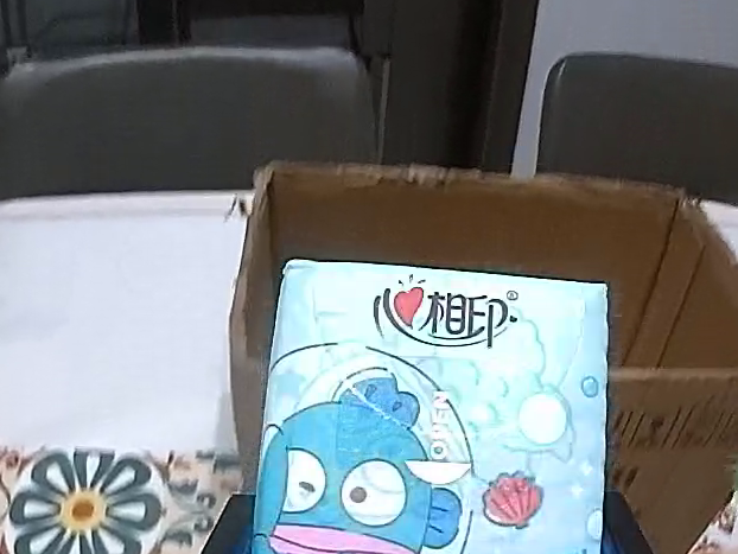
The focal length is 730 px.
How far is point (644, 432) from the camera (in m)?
0.288
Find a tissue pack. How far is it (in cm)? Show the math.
Location: (428, 496)
Endpoints: (257, 491), (600, 511)
Size in the image = √((600 - 257)² + (511 - 491)²) = 344 px
Real size ≈ 4.9 cm
Depth = focal length × real size / size in the image = 730 × 4.9 / 344 = 10.4 cm
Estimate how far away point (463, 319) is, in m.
0.107
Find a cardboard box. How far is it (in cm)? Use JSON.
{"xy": [699, 346], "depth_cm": 37.0}
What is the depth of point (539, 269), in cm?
41.0
